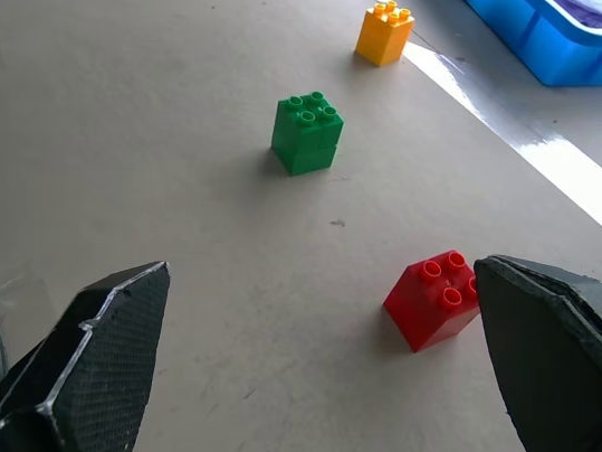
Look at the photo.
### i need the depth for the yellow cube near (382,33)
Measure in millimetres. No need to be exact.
349

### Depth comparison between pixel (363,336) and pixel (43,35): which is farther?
pixel (43,35)

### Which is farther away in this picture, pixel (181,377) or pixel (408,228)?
pixel (408,228)

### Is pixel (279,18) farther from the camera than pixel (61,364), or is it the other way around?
pixel (279,18)

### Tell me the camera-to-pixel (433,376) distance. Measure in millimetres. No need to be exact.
207

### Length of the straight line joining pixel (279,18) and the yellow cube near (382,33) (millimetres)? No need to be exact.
98

